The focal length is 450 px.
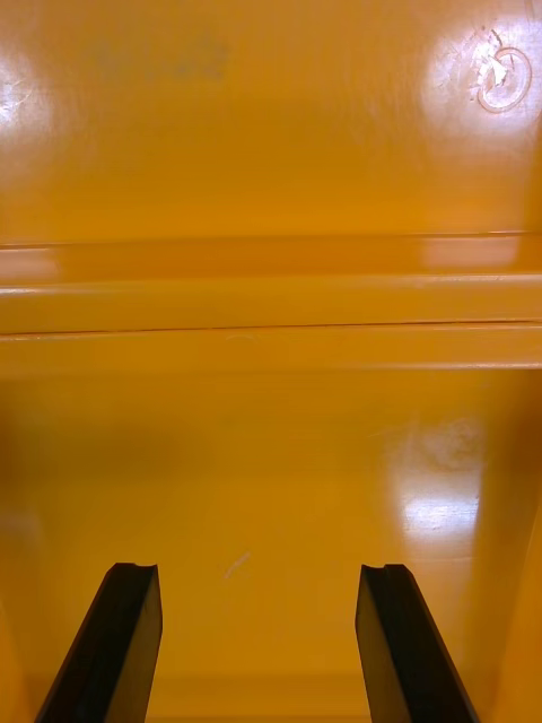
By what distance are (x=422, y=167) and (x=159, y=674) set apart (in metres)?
0.322

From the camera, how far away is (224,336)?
135 mm

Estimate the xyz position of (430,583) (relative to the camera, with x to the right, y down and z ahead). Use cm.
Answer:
(9.8, 12.9, 25.6)

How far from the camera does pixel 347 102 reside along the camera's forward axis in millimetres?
170

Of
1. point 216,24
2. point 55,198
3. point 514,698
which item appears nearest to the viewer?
point 216,24

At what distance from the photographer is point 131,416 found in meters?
0.217

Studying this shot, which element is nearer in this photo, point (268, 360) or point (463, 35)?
point (268, 360)

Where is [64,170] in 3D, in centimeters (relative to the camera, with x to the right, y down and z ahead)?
(-7.9, -7.7, 17.8)

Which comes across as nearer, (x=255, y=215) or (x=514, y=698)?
(x=255, y=215)

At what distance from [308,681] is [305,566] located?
9.6 cm

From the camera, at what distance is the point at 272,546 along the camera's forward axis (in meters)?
0.245

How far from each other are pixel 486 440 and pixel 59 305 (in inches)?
8.00

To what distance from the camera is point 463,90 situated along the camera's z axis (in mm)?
168

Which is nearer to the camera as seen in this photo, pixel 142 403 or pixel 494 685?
pixel 142 403

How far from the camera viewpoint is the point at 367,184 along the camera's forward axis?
18.0cm

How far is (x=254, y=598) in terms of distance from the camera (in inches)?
10.15

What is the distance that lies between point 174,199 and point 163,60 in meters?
0.049

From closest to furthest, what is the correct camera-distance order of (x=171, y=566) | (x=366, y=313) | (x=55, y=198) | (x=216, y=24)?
(x=366, y=313)
(x=216, y=24)
(x=55, y=198)
(x=171, y=566)

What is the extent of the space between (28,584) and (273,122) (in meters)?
0.273

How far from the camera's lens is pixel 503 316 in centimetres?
13.4

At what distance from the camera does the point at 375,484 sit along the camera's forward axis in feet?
0.760

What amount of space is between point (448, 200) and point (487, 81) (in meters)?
0.044

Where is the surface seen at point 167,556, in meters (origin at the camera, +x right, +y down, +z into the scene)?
(-0.052, 0.108, 0.247)
